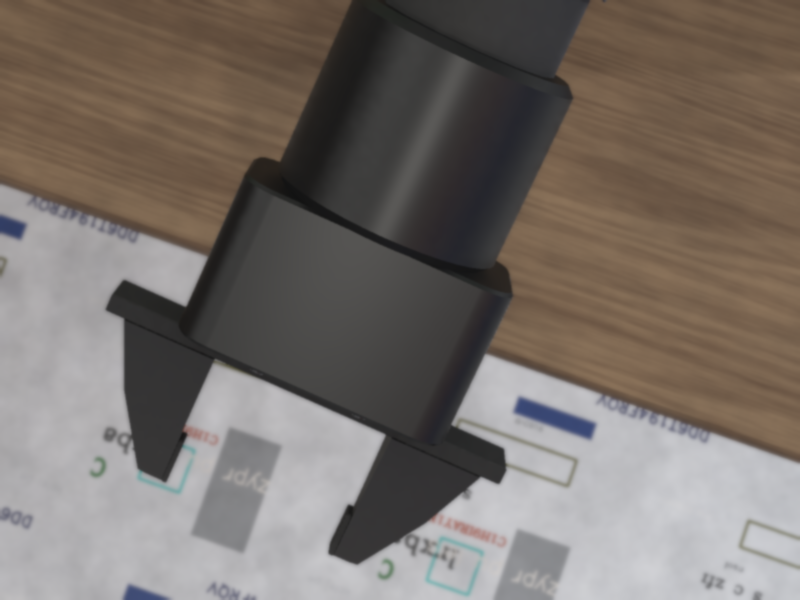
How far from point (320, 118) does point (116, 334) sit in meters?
1.253

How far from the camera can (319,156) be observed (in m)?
0.567

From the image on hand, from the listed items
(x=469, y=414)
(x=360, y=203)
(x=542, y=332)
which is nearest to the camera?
(x=360, y=203)

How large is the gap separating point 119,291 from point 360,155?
3.66 inches

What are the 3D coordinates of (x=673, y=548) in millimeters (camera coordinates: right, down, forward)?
(250, 228, 1775)

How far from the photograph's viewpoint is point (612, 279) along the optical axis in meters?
1.004

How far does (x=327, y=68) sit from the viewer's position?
1.886ft

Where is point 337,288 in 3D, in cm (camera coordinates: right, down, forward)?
(-1.9, -0.3, 57.4)

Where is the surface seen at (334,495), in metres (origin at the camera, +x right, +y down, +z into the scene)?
(-0.060, 0.179, 1.780)

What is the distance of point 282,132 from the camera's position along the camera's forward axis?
3.323 ft

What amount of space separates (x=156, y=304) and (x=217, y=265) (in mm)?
35

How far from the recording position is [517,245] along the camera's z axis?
1006 mm

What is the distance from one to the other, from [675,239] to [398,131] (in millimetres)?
475

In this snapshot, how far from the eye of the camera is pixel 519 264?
100.5cm

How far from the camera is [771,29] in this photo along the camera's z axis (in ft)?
3.347

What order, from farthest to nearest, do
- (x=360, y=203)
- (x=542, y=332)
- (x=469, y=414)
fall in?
1. (x=469, y=414)
2. (x=542, y=332)
3. (x=360, y=203)

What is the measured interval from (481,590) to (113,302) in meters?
1.217

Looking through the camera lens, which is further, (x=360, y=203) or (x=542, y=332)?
(x=542, y=332)

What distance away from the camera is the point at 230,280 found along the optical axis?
0.575 metres

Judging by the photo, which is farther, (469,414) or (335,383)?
(469,414)

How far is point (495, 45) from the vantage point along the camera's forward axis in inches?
21.91

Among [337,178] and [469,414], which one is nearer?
[337,178]
